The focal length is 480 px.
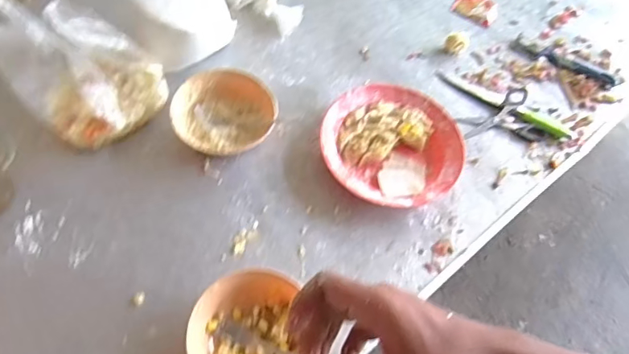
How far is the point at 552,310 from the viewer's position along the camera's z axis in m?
1.426

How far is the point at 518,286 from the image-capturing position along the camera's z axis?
143.4 centimetres

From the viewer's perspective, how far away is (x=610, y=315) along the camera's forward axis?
143.2 cm

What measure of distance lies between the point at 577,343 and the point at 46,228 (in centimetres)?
141.7

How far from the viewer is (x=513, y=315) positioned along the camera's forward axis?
140.4cm

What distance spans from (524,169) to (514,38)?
0.275 m

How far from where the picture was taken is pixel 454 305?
4.492 feet

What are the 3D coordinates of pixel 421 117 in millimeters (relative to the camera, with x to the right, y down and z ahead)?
(165, -91, 744)

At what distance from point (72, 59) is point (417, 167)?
19.17 inches

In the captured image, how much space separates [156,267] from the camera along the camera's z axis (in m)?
0.604

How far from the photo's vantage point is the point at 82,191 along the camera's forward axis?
0.650 meters

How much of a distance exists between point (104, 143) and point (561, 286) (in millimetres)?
1352

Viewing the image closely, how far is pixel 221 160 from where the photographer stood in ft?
2.261

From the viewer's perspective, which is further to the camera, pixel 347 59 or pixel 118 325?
pixel 347 59

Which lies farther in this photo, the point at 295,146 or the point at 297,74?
the point at 297,74

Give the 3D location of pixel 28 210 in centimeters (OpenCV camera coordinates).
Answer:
(-37.1, 4.3, 62.7)

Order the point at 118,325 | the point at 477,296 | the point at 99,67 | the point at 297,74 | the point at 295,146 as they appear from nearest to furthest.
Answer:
the point at 118,325 < the point at 99,67 < the point at 295,146 < the point at 297,74 < the point at 477,296

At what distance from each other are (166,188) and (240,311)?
0.644 feet

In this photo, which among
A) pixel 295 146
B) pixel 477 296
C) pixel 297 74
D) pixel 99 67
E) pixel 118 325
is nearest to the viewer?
pixel 118 325

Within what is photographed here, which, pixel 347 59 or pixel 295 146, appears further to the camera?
pixel 347 59

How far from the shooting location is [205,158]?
684 mm

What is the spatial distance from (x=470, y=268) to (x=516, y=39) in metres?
0.751

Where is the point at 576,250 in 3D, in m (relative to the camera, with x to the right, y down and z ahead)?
(0.811, 0.228, 1.496)
